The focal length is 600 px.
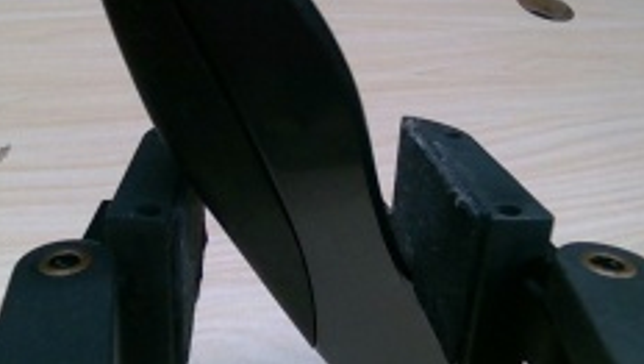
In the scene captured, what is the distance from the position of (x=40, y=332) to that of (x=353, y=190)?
0.045 metres

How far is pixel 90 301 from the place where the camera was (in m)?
0.065

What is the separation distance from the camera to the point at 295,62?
0.242 feet

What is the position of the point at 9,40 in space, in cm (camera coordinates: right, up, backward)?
(-20.4, 9.2, -37.1)

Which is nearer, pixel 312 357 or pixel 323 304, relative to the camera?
pixel 323 304

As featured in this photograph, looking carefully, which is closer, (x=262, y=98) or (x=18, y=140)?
(x=262, y=98)

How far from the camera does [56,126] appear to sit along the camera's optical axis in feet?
1.069

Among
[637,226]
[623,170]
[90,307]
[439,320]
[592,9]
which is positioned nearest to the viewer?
[90,307]

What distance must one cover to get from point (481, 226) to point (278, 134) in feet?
0.094

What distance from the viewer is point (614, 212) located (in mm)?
367

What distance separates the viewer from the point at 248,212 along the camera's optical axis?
88mm

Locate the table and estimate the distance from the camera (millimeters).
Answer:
(642, 115), 448 millimeters

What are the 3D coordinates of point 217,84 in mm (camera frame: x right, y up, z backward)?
(-13, 12, -73)

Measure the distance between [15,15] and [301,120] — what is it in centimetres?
39.1

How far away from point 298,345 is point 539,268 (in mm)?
194

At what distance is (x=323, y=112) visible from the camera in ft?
0.256

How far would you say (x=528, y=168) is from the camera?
1.248 feet

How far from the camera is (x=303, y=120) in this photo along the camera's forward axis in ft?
0.256
